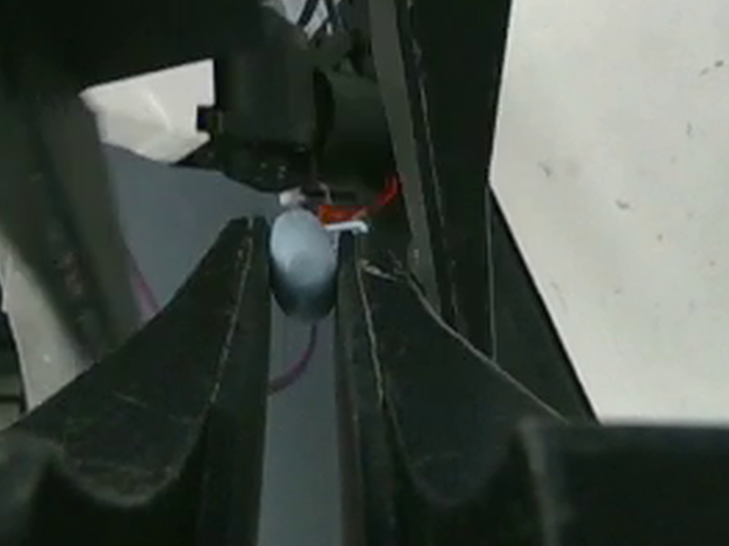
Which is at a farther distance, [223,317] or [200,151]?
[200,151]

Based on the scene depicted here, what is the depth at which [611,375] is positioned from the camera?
0.523 meters

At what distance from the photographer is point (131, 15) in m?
0.185

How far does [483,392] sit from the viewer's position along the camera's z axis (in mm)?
90

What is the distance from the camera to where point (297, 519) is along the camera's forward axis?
2.319 feet

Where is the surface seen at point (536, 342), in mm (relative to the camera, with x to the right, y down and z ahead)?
(86, 33, 561)

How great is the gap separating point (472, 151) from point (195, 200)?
0.656m

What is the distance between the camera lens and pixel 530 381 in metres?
0.562

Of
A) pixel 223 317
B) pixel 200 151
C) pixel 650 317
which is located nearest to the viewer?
pixel 223 317

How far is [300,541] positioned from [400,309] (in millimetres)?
616

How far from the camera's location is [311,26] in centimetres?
70.1

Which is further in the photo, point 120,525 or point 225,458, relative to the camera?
point 225,458

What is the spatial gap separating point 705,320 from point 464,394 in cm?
41.9

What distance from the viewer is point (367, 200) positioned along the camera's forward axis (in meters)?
0.645

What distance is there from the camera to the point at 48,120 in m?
0.161

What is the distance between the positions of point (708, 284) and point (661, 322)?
0.099 ft

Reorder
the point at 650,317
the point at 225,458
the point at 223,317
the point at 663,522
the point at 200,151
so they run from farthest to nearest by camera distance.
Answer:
the point at 200,151 > the point at 650,317 > the point at 223,317 > the point at 225,458 > the point at 663,522

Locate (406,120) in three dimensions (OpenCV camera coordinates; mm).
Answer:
(6, -23, 166)

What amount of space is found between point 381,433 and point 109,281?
104 mm

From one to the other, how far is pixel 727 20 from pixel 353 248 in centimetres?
39.9

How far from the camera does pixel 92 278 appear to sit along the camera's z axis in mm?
168

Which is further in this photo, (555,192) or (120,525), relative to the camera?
(555,192)

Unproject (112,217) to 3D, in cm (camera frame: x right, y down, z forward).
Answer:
(-4.4, -1.0, 18.9)
